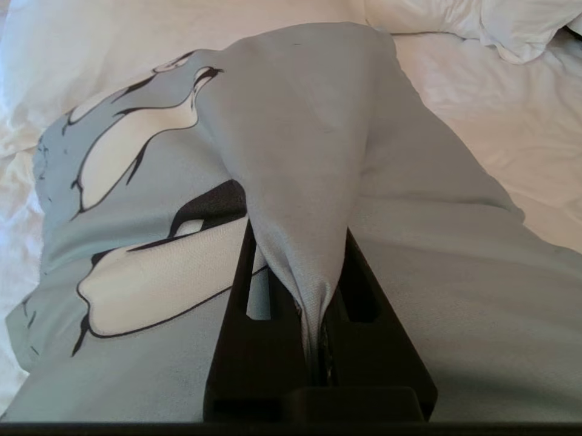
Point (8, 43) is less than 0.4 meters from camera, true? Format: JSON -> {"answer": false}
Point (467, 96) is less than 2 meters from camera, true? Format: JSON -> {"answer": true}
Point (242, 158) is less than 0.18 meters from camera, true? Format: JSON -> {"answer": true}
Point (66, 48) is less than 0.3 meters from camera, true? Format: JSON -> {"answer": false}
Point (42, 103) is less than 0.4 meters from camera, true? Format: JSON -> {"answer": false}
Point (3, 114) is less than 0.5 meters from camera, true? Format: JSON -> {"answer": false}
